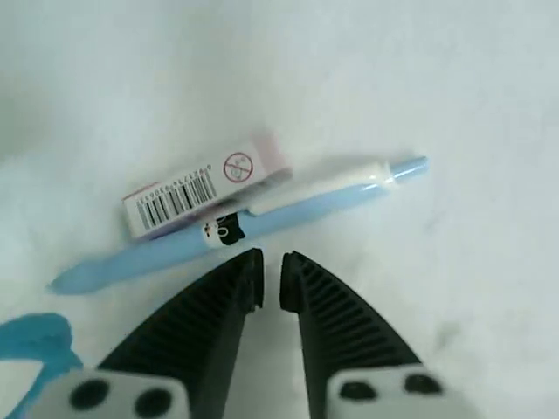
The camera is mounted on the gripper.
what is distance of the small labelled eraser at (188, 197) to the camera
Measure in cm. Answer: 14.5cm or so.
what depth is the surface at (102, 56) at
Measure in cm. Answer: Close to 18.0cm.
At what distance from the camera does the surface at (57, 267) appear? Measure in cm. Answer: Roughly 16.7cm.
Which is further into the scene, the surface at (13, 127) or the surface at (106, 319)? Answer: It would be the surface at (13, 127).
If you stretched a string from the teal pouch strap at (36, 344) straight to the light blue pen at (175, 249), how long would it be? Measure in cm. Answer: They're about 7.5cm apart.
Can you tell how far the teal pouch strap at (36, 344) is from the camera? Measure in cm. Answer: Somewhere near 16.3cm.
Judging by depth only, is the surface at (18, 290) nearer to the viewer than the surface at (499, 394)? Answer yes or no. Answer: No
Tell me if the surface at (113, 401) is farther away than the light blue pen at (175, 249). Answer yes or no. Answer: No
